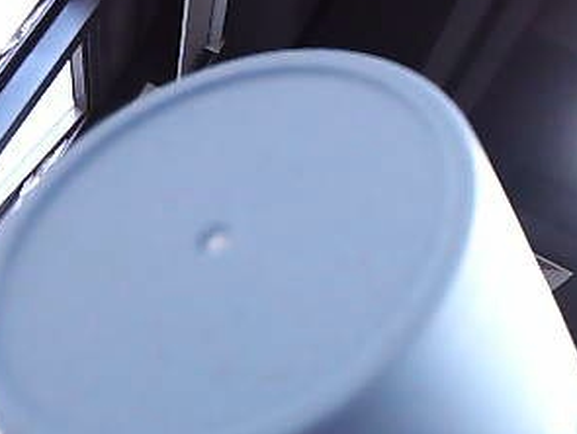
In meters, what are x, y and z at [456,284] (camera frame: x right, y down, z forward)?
(0.015, 0.006, 0.080)

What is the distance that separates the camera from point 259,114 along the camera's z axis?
101 mm

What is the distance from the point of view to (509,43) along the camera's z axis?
9.954 feet

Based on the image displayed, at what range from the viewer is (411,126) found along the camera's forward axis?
9.2 centimetres

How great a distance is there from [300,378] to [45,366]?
0.087 ft

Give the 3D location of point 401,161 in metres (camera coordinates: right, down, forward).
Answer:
(0.011, -0.006, 0.090)

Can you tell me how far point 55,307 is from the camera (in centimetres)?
9.1

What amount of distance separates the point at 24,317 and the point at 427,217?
42 millimetres

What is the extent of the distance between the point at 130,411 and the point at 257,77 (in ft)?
0.142

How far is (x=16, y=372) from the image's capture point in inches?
3.43

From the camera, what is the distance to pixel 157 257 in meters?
0.092

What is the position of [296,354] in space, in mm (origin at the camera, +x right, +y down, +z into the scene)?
(1, 12, 79)

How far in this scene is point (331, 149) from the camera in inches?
3.69

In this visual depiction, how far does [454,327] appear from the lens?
80mm

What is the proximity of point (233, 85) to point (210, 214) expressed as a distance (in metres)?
0.020

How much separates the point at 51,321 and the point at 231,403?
0.92 inches

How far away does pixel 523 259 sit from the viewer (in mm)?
93

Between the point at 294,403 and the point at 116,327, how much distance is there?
0.022 metres
